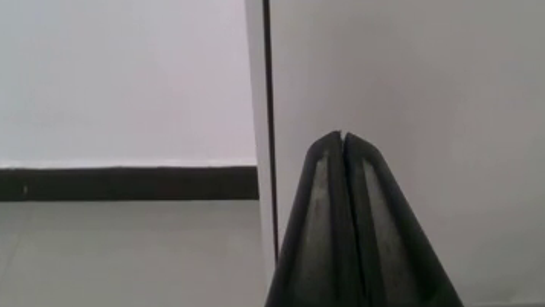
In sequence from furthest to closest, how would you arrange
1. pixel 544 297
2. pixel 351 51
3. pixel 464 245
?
pixel 544 297 → pixel 464 245 → pixel 351 51

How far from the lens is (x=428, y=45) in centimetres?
28.8

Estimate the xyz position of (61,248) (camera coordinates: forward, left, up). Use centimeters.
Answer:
(80.3, 33.3, -15.1)

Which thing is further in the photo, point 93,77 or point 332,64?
point 93,77

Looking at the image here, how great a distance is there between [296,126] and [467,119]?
0.12 m

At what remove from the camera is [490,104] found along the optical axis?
0.32m

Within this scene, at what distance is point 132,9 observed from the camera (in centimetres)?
62.0

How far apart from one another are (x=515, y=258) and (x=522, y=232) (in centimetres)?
4.5

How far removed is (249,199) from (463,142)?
1.759ft

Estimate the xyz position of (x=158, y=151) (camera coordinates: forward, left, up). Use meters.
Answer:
(0.787, 0.177, 0.002)

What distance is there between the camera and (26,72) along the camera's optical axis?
2.278ft

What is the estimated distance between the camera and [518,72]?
30.5 centimetres

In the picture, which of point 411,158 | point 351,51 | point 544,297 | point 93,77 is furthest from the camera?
point 93,77

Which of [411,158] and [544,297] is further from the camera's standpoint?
[544,297]

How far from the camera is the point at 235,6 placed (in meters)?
0.61

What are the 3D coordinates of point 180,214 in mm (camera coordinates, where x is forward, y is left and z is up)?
(836, 151, -102)

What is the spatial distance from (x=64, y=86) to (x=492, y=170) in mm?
576

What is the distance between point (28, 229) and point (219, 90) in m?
0.41

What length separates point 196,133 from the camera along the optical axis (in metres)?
0.76

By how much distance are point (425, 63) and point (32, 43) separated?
0.55 meters

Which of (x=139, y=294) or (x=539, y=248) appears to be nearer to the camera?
(x=539, y=248)

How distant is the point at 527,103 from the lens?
1.059 ft

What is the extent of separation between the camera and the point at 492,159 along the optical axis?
360mm
